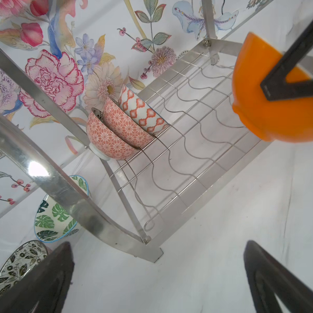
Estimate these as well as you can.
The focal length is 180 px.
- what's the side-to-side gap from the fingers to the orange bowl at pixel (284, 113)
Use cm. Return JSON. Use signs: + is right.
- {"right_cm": 8.7}
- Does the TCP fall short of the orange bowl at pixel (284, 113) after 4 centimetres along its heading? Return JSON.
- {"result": true}
